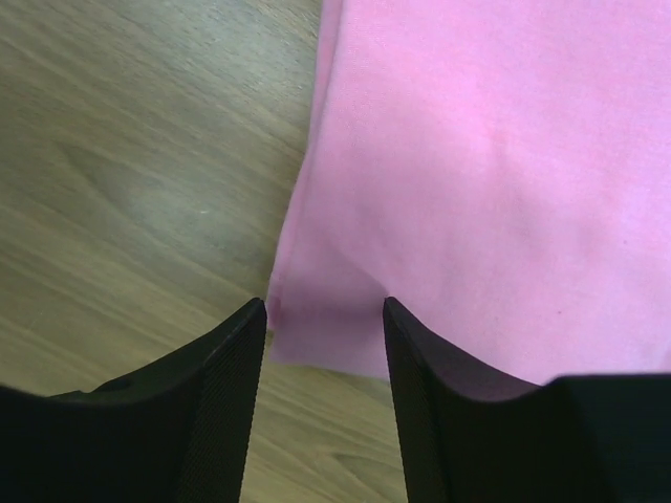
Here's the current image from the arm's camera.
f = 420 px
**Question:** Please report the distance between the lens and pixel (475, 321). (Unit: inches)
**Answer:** Approximately 6.7 in.

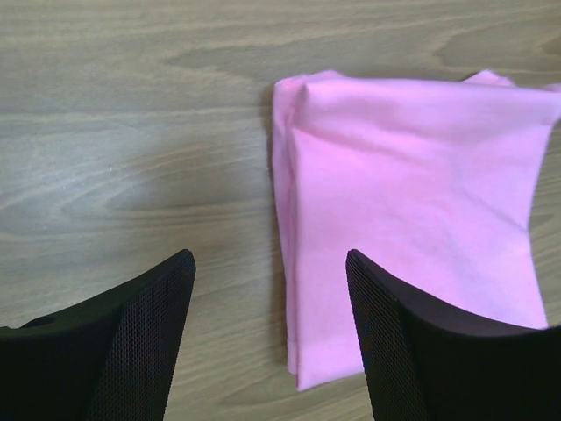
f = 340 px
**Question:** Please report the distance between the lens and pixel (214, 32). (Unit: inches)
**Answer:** Approximately 8.0 in.

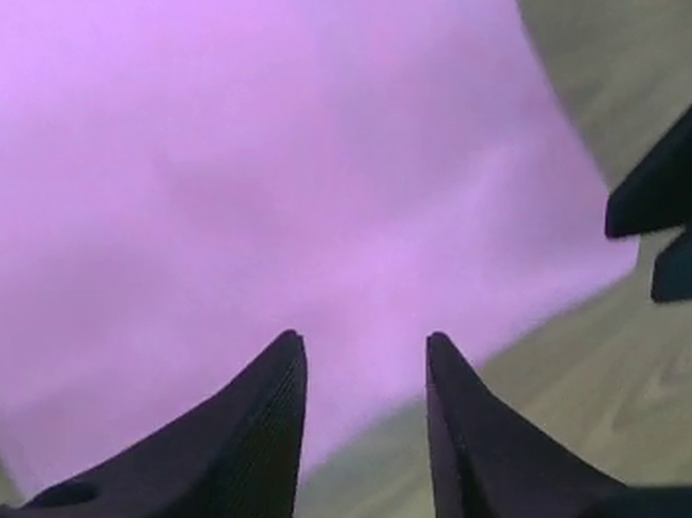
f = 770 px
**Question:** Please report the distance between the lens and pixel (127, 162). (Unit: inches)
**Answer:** Approximately 8.5 in.

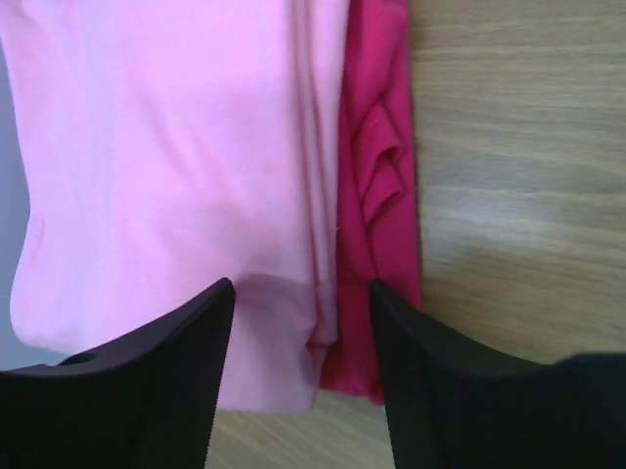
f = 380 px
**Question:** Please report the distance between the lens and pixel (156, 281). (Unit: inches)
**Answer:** Approximately 6.4 in.

